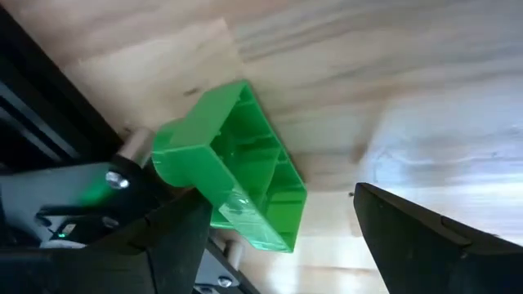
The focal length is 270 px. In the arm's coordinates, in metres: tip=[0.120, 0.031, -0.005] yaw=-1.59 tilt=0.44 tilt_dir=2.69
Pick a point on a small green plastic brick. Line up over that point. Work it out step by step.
Small green plastic brick: pixel (246, 152)
Where the gripper would land: (289, 182)
Error right in the picture ≈ -0.018 m
Error up in the picture ≈ 0.017 m
Picture right, in the arm's axes = (cos(yaw), sin(yaw)) = (cos(-1.59), sin(-1.59)) = (-0.019, -1.000)
Picture up, in the arm's axes = (-sin(yaw), cos(yaw)) = (1.000, -0.019)
Move = error right * picture right + error up * picture up = -0.018 * (-0.019, -1.000) + 0.017 * (1.000, -0.019) = (0.017, 0.018) m
Target = tip + move = (0.120, 0.031) + (0.017, 0.018) = (0.137, 0.049) m
Distance to move = sqrt(0.017^2 + 0.018^2) = 0.025 m
Lined up already (within 0.02 m)? 0.025 >= 0.02, so no
